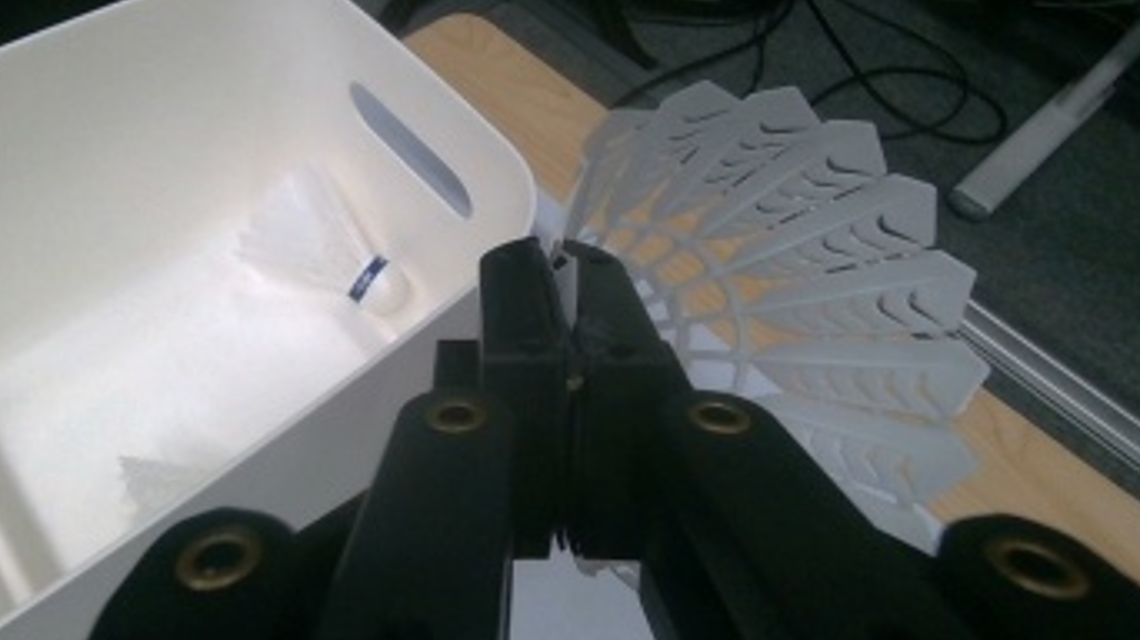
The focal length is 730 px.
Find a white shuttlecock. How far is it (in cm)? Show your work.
Position in the image: (305, 241)
Endpoints: (265, 197), (383, 315)
Apparent size = √((383 - 265)² + (315 - 197)²) = 167 px
Physical size ≈ 8.1 cm
Distance = focal length × physical size / apparent size = 730 × 8.1 / 167 = 35.4 cm
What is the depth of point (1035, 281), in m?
1.165
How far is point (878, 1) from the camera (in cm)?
156.1
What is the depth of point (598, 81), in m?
1.398
